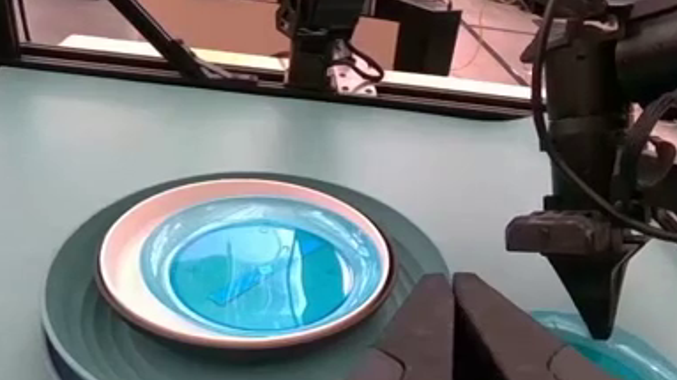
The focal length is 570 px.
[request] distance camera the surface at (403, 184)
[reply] 57.6cm
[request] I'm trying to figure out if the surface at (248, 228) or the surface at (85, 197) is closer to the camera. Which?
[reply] the surface at (248, 228)
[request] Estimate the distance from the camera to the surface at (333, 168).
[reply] 58.5cm
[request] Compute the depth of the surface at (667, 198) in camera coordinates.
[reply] 35.1cm
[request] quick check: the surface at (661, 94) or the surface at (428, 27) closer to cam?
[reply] the surface at (661, 94)
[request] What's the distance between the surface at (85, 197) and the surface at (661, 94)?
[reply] 43.9cm
